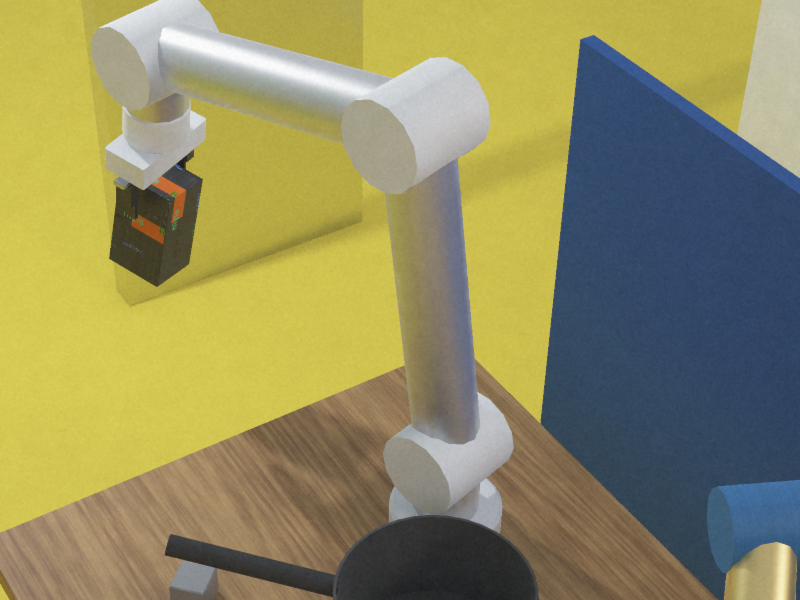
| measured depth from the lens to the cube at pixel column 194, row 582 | 5.3 feet |
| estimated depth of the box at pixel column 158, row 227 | 6.0 feet |
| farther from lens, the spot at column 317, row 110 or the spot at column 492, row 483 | the spot at column 492, row 483 |
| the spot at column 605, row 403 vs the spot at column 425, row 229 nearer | the spot at column 425, row 229 |
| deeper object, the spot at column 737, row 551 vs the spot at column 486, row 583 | the spot at column 486, row 583 |
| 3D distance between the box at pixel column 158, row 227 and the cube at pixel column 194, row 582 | 1.4 feet |
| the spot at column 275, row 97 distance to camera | 5.0 feet |
